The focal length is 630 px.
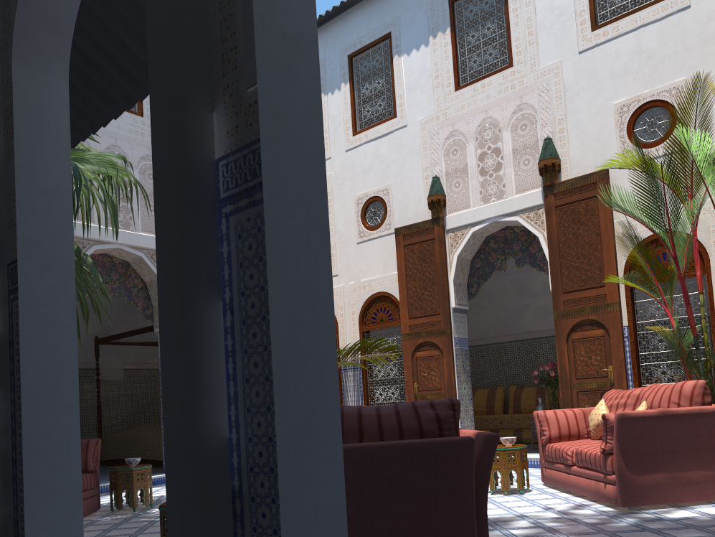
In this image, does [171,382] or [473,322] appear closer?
[171,382]

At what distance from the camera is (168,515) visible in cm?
110

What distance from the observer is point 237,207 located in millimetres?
1296

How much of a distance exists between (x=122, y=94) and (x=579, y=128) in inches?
161

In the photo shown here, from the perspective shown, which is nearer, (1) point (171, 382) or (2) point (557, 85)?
(1) point (171, 382)

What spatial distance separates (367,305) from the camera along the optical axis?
713cm

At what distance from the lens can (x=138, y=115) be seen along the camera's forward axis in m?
6.75

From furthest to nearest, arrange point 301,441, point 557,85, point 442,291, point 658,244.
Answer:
point 442,291
point 557,85
point 658,244
point 301,441

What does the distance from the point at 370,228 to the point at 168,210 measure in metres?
6.01

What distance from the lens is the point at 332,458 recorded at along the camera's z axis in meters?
1.01

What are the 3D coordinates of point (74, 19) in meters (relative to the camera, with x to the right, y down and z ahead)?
(-0.78, -0.68, 1.86)

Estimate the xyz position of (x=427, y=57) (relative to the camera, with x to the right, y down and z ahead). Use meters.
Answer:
(0.73, -2.17, 7.00)

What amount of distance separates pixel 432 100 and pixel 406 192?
96cm

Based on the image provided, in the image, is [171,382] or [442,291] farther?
[442,291]

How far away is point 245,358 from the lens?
48.4 inches

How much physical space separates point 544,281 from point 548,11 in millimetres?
3296

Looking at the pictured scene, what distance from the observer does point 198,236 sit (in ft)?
4.22

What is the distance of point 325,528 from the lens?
0.97m

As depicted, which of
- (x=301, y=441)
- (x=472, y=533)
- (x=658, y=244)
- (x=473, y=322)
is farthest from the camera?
(x=473, y=322)

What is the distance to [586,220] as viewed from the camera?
5.53 m

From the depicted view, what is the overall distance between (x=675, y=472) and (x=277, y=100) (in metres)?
3.26

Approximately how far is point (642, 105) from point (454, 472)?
4.50 metres

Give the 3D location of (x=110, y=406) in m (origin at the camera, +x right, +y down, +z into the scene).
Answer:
(-3.47, 1.93, 8.65)
